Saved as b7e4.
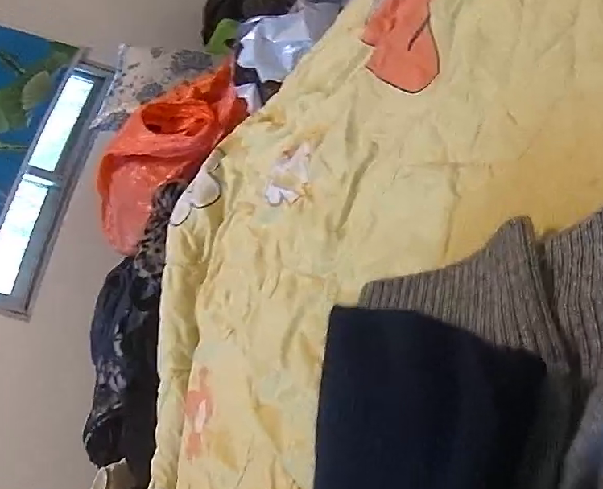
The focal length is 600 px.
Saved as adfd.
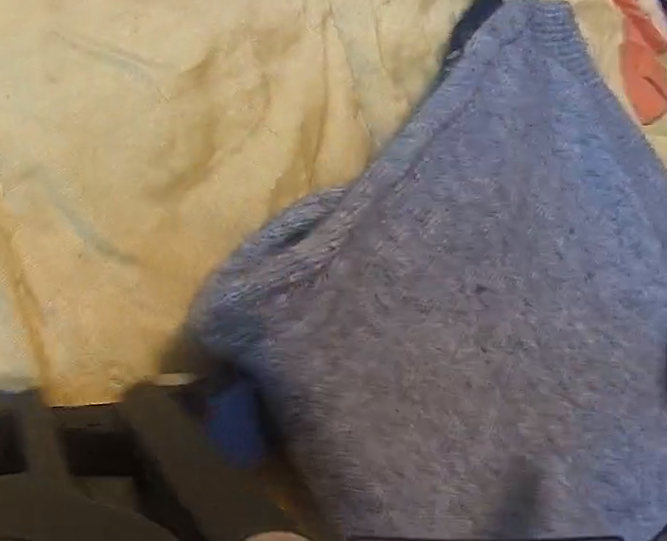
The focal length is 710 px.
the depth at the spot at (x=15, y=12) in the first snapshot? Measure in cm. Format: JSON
{"answer_cm": 234.3}
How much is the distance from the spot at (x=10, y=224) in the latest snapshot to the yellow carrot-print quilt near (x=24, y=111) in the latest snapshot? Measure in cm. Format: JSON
{"answer_cm": 2.4}
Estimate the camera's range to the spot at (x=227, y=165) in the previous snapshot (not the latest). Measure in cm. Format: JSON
{"answer_cm": 69.3}
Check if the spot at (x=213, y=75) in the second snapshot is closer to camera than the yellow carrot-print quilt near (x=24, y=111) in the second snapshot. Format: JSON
{"answer": false}
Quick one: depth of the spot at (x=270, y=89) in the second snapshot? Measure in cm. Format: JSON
{"answer_cm": 17.8}
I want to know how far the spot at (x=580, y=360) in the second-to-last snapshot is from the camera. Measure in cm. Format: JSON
{"answer_cm": 14.9}
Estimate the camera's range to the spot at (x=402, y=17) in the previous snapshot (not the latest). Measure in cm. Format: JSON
{"answer_cm": 38.3}
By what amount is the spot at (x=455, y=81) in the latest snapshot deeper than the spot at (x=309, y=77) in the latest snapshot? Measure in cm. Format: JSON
{"answer_cm": 3.0}
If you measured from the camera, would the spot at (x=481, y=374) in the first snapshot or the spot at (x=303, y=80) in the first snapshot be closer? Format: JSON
{"answer": "spot at (x=481, y=374) in the first snapshot"}
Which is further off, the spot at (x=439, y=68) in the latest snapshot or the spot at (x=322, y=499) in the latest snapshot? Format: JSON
{"answer": "spot at (x=439, y=68) in the latest snapshot"}
